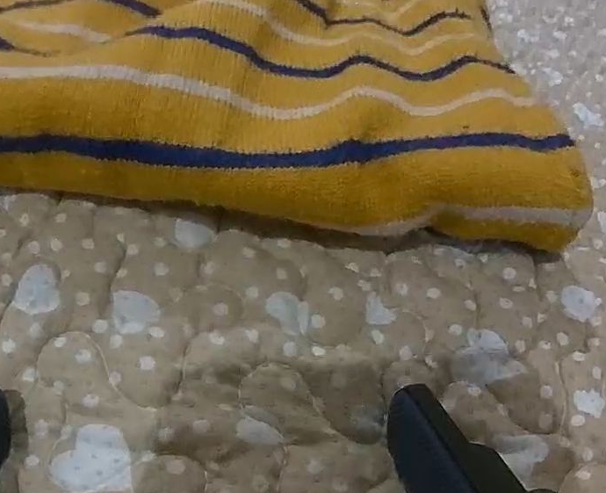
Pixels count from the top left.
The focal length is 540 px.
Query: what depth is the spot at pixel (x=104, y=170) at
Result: Roughly 0.131 meters.
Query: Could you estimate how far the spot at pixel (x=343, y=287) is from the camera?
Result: 0.138 meters.
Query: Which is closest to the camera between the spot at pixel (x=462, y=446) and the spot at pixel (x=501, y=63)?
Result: The spot at pixel (x=462, y=446) sits closer.
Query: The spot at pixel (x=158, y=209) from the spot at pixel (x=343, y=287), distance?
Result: Around 0.056 meters, point to point.
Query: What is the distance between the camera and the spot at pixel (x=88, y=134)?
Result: Estimated at 0.127 meters.
